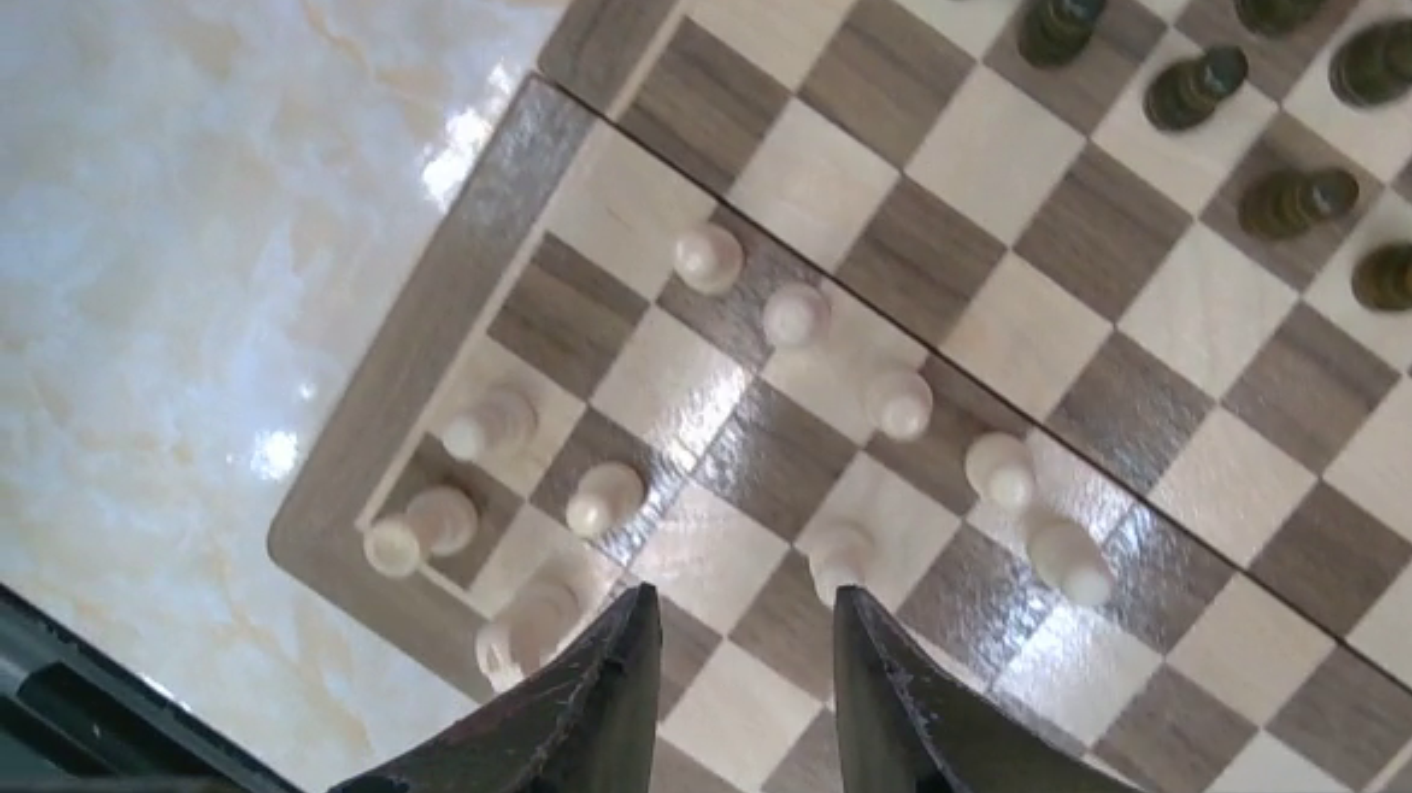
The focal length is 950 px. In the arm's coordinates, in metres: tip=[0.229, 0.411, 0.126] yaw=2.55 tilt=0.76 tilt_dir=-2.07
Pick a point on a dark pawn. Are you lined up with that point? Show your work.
Dark pawn: pixel (1056, 25)
Going straight down, the gripper lands at: (779, 517)
Offset right in the picture ≈ 0.057 m
Offset up in the picture ≈ 0.107 m
Picture right, in the arm's axes = (cos(yaw), sin(yaw)) = (cos(2.55), sin(2.55)) = (-0.830, 0.558)
Picture up, in the arm's axes = (-sin(yaw), cos(yaw)) = (-0.558, -0.830)
Move = offset right · picture right + offset up · picture up = 0.057 · (-0.830, 0.558) + 0.107 · (-0.558, -0.830) = (-0.107, -0.057) m
New position = tip + move = (0.229, 0.411) + (-0.107, -0.057) = (0.122, 0.354) m
Distance to move = √((-0.107)² + (-0.057)²) = 0.121 m
Lined up (within 0.02 m)? 0.121 ≥ 0.02, so no
